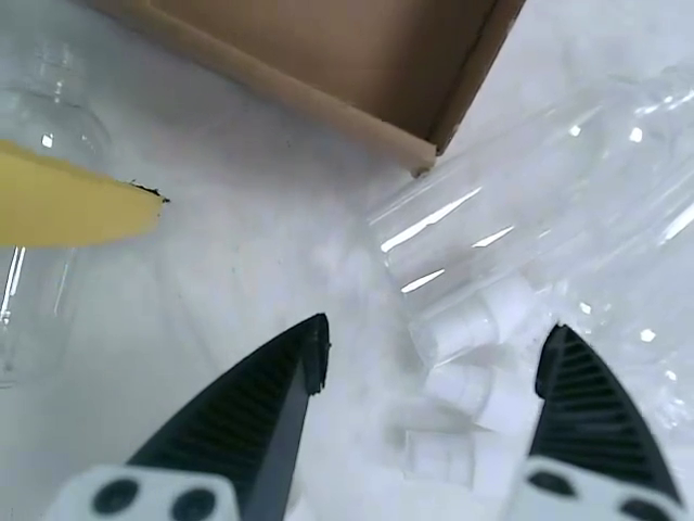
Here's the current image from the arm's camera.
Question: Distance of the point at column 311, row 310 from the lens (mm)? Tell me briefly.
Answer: 187 mm from the camera.

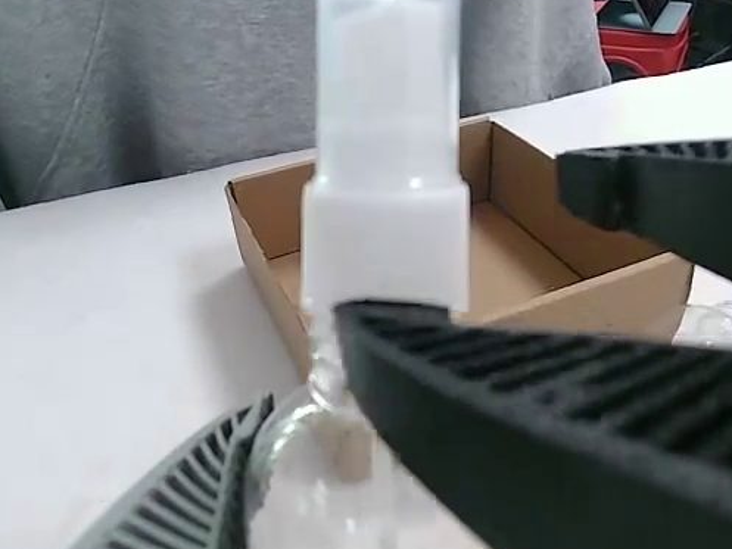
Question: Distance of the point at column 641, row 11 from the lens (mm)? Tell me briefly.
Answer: 1327 mm from the camera.

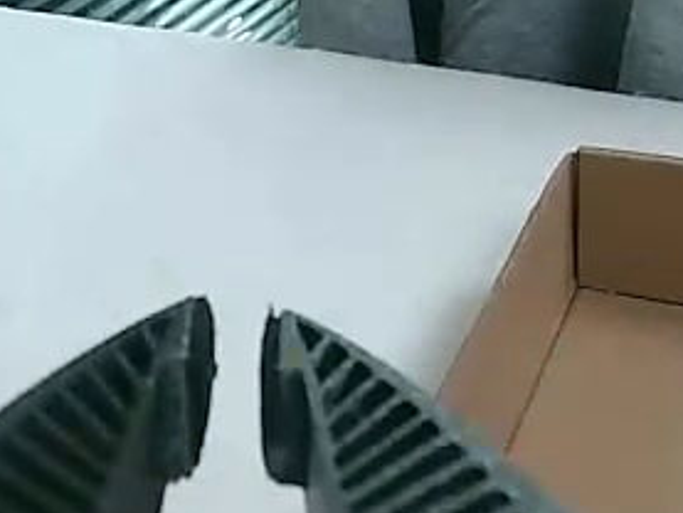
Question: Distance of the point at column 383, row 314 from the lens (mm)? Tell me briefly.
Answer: 362 mm from the camera.

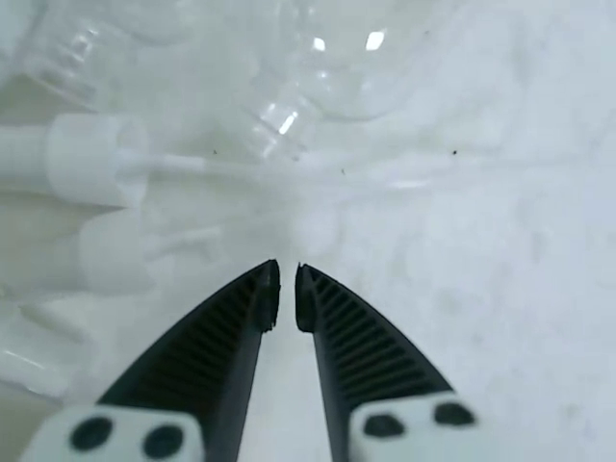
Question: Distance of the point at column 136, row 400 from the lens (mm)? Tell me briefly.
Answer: 85 mm from the camera.

